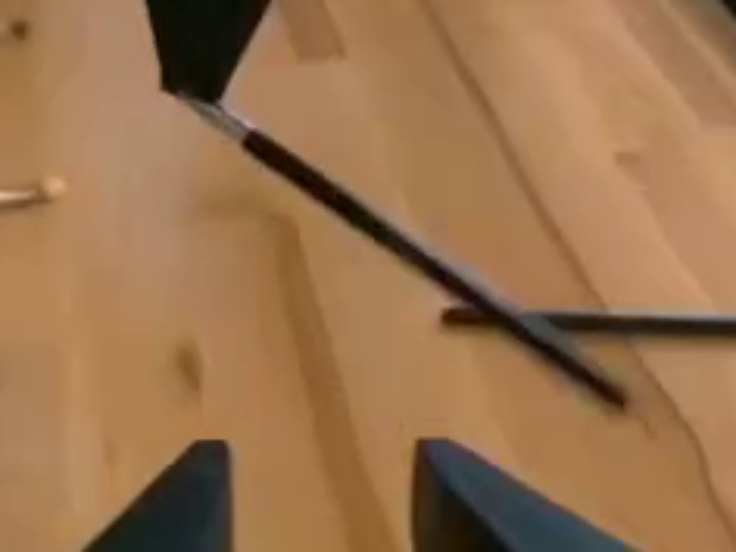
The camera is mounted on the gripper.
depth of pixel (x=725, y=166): 417 millimetres.
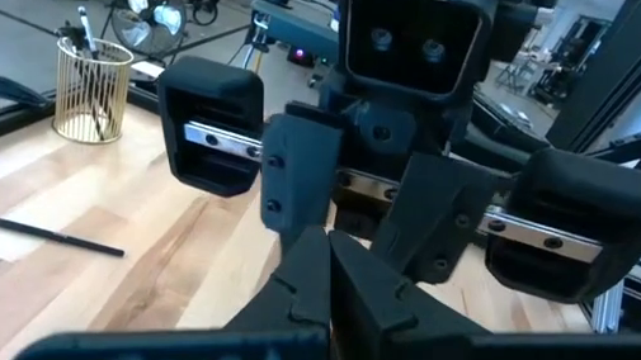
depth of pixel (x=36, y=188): 374 millimetres.
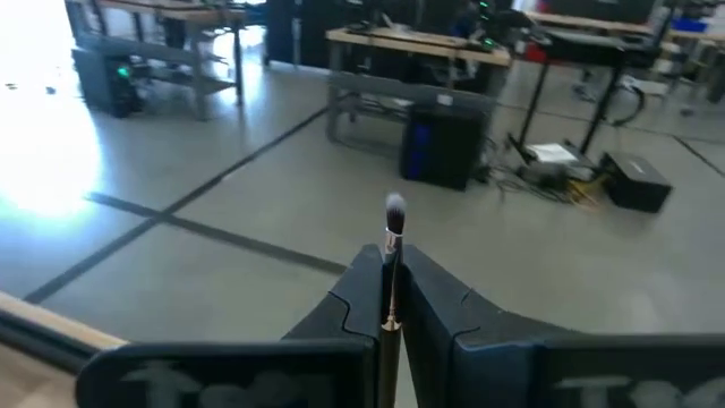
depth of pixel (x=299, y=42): 4587 millimetres.
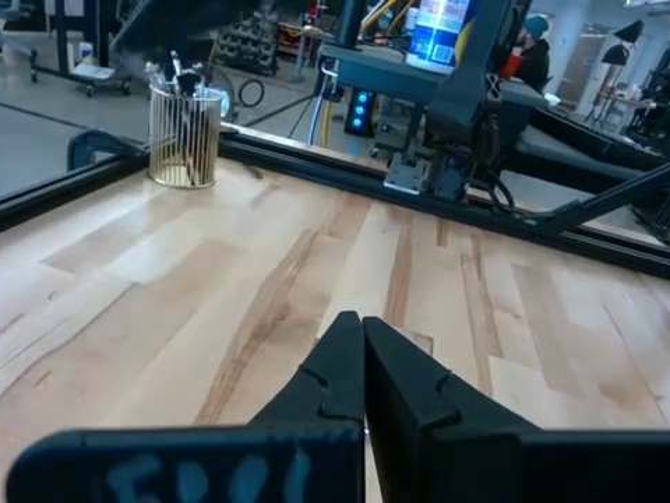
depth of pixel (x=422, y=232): 547 millimetres.
